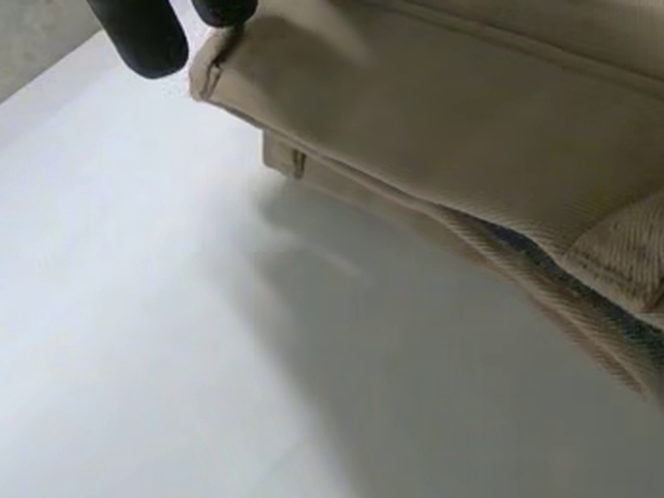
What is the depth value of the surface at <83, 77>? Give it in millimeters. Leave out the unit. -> 551
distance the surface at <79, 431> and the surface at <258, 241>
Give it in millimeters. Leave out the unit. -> 105
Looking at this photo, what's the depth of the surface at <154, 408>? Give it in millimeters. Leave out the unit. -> 306
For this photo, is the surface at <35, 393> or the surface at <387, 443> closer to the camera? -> surface at <387, 443>
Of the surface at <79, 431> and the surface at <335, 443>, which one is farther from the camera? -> surface at <79, 431>
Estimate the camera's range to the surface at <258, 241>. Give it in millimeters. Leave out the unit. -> 345
